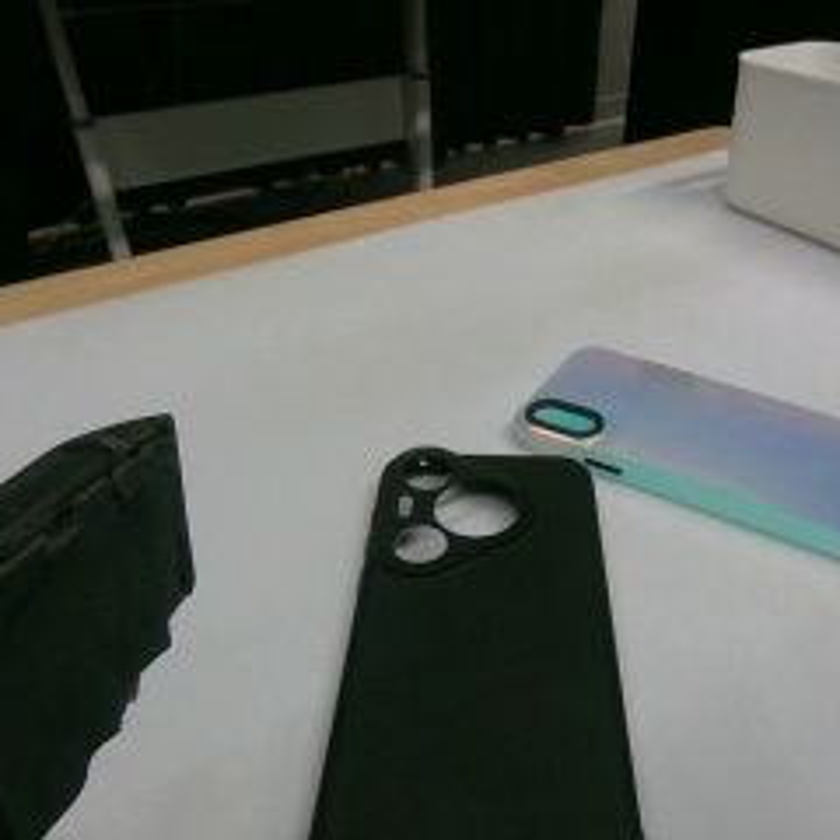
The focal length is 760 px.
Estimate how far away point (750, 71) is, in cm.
46.2
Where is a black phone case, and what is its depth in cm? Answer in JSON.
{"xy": [477, 733], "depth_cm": 19.5}
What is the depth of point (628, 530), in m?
0.269
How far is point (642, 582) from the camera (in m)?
0.249
